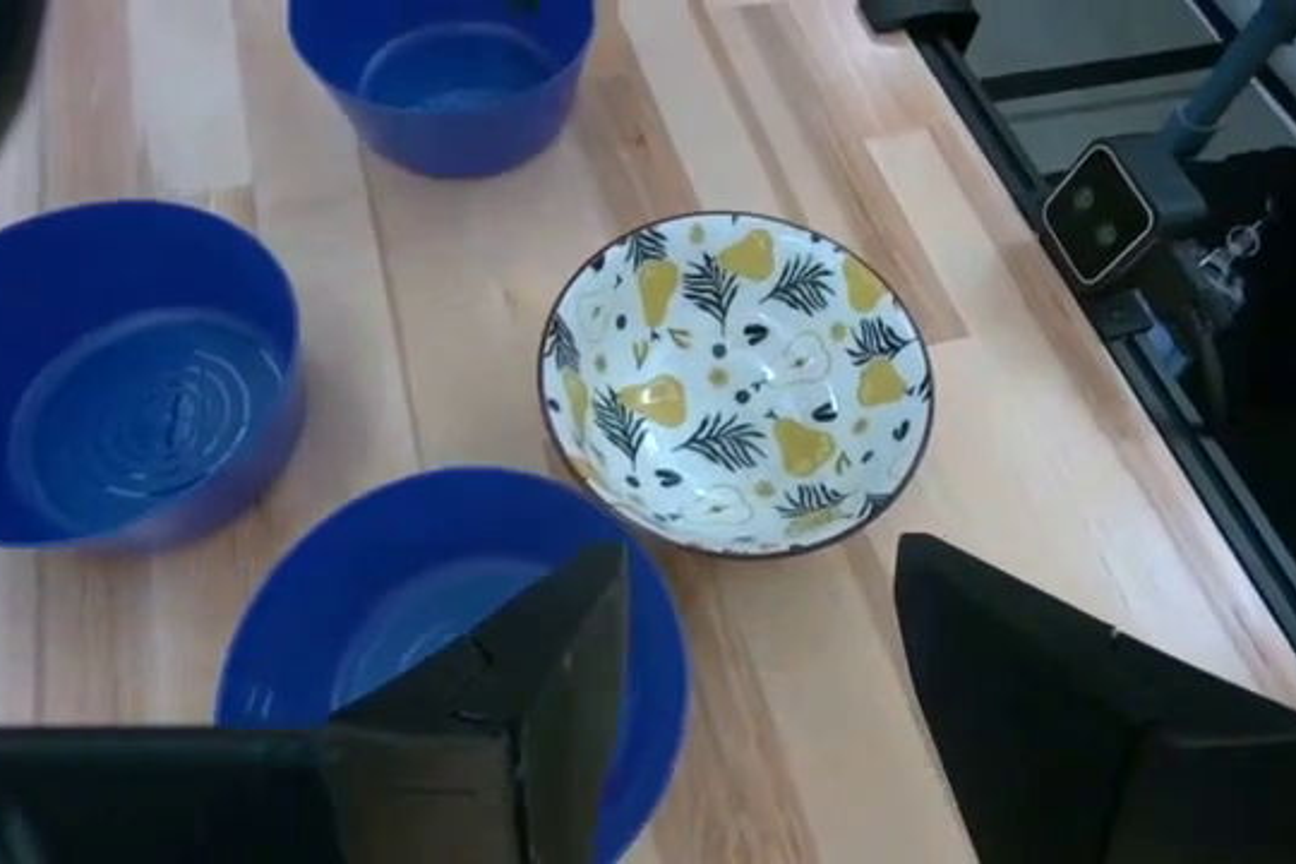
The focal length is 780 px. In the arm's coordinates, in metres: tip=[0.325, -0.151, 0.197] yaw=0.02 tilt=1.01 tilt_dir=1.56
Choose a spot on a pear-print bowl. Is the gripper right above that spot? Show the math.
Pear-print bowl: pixel (738, 375)
Spot straight below the gripper: (709, 822)
Gap right in the image ≈ 0.009 m
Gap up in the image ≈ 0.144 m
Image right, in the arm's axes = (cos(yaw), sin(yaw)) = (cos(0.02), sin(0.02)) = (1.000, 0.020)
Image up, in the arm's axes = (-sin(yaw), cos(yaw)) = (-0.020, 1.000)
Move = gap right × image right + gap up × image up = 0.009 × (1.000, 0.020) + 0.144 × (-0.020, 1.000) = (0.006, 0.144) m
Goal = tip + move = (0.325, -0.151) + (0.006, 0.144) = (0.331, -0.007) m
Distance to move = √(0.006² + 0.144²) = 0.144 m
Lined up (within 0.02 m)? 0.144 ≥ 0.02, so no
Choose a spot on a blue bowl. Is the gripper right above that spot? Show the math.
Blue bowl: pixel (114, 382)
Spot straight below the gripper: (709, 822)
Gap right in the image ≈ -0.214 m
Gap up in the image ≈ 0.131 m
Image right, in the arm's axes = (cos(yaw), sin(yaw)) = (cos(0.02), sin(0.02)) = (1.000, 0.020)
Image up, in the arm's axes = (-sin(yaw), cos(yaw)) = (-0.020, 1.000)
Move = gap right × image right + gap up × image up = -0.214 × (1.000, 0.020) + 0.131 × (-0.020, 1.000) = (-0.217, 0.127) m
Goal = tip + move = (0.325, -0.151) + (-0.217, 0.127) = (0.108, -0.024) m
Distance to move = √((-0.217)² + 0.127²) = 0.251 m
Lined up (within 0.02 m)? 0.251 ≥ 0.02, so no
